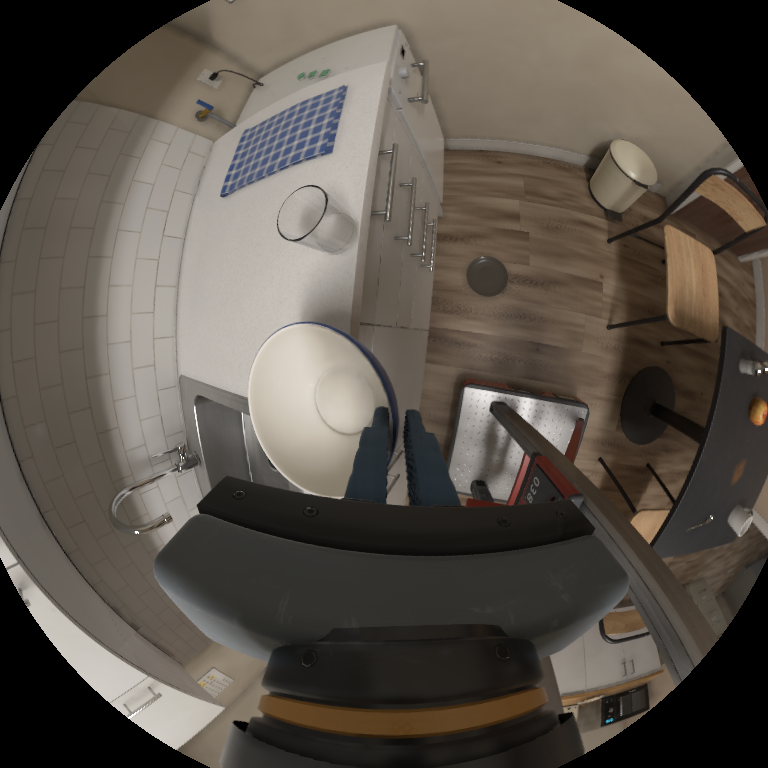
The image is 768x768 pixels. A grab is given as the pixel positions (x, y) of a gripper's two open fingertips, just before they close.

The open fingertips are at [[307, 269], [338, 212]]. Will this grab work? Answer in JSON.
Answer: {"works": false, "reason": "finger_hits_object"}

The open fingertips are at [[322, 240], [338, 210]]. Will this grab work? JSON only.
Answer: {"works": false, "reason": "too_narrow"}

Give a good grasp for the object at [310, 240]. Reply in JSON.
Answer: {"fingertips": [[311, 254], [346, 200]]}

